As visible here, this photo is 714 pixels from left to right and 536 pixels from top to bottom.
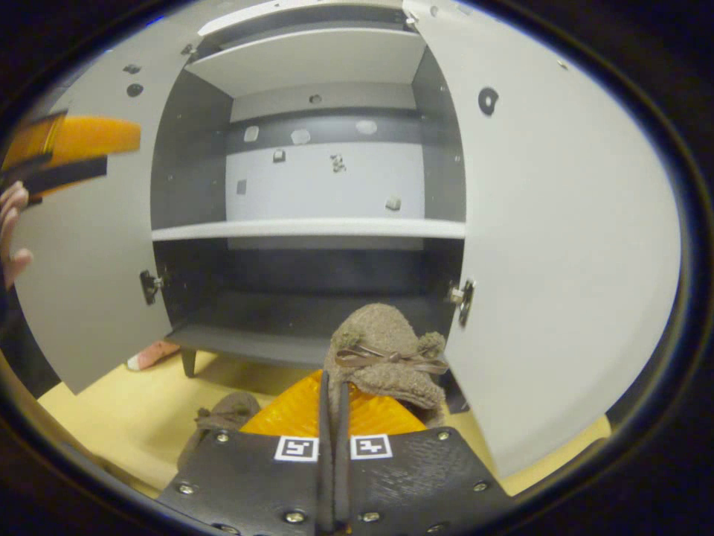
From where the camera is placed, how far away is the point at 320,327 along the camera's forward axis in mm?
384

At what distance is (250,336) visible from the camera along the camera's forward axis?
1.098ft

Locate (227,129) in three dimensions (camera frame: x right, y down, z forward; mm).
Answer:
(-329, -425, 457)

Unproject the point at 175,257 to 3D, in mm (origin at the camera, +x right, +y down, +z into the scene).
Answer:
(-324, -23, 337)

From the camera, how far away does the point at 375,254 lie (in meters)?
0.532

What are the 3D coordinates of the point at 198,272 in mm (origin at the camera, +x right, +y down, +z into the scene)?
(-326, 10, 415)

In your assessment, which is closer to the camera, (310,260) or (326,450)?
(326,450)

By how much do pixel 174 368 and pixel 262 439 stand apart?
49.6 centimetres

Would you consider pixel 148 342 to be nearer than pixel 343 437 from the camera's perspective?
No

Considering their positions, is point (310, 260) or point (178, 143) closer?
point (178, 143)

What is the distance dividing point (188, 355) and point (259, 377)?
0.148m

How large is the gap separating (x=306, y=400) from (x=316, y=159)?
0.537 metres

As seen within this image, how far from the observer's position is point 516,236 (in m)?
0.160

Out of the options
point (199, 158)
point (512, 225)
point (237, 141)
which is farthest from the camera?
point (237, 141)

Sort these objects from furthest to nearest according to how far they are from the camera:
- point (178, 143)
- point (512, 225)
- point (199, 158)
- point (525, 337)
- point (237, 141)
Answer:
point (237, 141)
point (199, 158)
point (178, 143)
point (512, 225)
point (525, 337)

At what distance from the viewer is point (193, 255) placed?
39.2 centimetres

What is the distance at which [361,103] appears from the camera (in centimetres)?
44.9

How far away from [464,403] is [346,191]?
509 mm

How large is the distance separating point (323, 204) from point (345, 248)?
12.5 centimetres

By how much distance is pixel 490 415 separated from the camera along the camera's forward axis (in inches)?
6.08

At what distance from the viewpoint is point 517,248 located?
0.160 meters

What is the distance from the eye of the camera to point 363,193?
0.510m

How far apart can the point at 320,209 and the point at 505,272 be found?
432 mm
